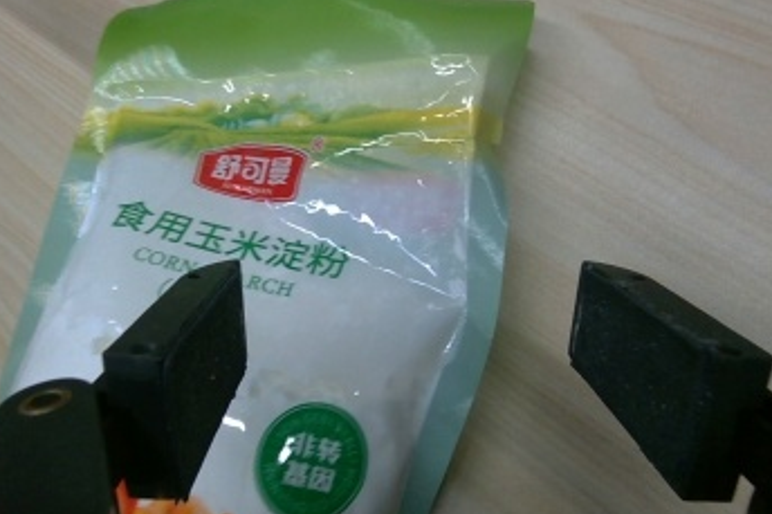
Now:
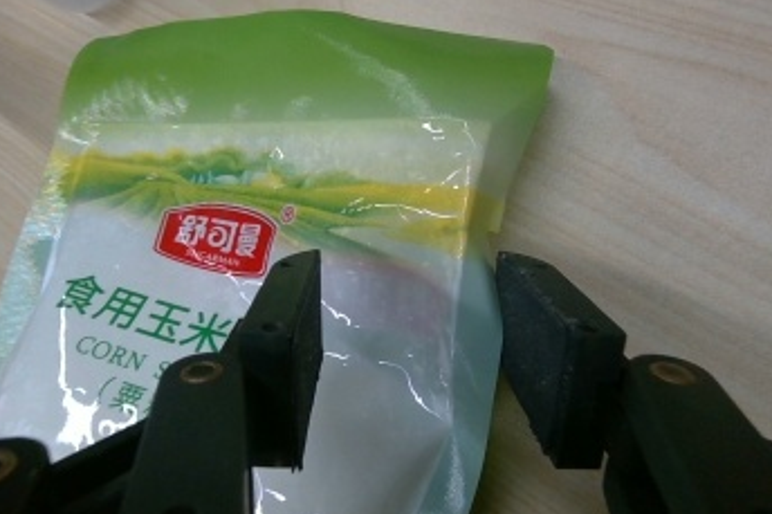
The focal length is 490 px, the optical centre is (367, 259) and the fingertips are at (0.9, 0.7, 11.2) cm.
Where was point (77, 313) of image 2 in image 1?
[131, 230]
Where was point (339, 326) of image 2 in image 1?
[365, 234]
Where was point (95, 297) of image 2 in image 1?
[146, 218]
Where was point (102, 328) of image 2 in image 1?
[155, 242]
